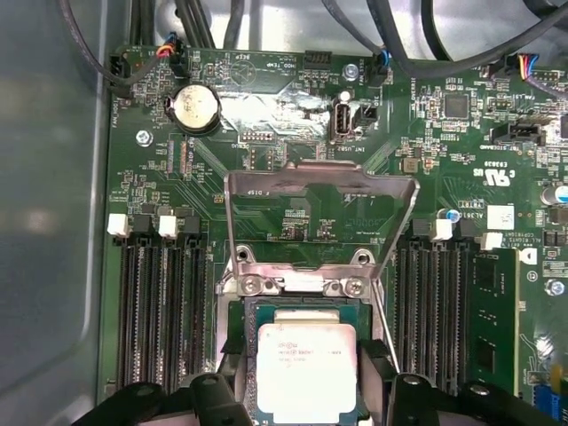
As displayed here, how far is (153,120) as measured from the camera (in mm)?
163

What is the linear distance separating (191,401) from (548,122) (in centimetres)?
19.5

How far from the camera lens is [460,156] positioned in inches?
6.63

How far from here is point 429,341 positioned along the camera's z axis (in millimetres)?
161

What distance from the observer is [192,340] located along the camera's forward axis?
15.8 centimetres

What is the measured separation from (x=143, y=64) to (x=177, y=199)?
6.5cm

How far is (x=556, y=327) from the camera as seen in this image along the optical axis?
0.167m

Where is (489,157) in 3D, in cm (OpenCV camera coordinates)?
(10.0, -2.9, 16.9)

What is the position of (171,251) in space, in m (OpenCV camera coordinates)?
(-0.050, 0.015, 0.157)

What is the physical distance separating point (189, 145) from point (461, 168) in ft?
0.426

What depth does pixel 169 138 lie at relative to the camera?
0.534 feet

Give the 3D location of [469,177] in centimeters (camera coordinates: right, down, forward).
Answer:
(8.9, -1.9, 16.8)

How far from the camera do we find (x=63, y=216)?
13.4cm

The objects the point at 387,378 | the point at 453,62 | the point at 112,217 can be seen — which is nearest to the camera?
the point at 387,378

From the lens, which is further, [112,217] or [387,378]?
[112,217]

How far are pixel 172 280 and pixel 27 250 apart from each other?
58 millimetres

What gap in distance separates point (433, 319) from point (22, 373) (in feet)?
0.532

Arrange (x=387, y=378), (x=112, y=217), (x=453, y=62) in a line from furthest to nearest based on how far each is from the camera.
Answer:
(x=453, y=62), (x=112, y=217), (x=387, y=378)

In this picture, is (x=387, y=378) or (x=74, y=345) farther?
(x=74, y=345)

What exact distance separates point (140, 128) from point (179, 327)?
0.093 metres

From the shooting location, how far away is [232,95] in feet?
0.541

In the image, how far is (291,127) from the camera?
0.166m
